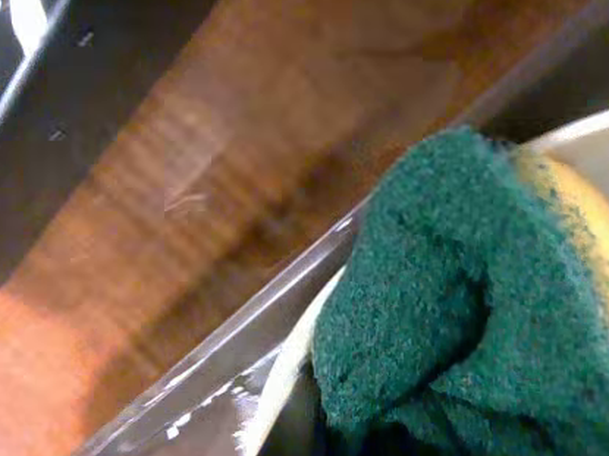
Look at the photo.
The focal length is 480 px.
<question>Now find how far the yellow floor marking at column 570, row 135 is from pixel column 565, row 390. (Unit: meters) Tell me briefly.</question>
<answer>I can't spot any yellow floor marking.</answer>
<question>Locate a sponge and estimate the distance from the camera (meters).</question>
<answer>column 470, row 318, 0.073 m</answer>
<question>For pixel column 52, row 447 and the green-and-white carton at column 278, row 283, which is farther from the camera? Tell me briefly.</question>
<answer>I can't see the green-and-white carton here.</answer>
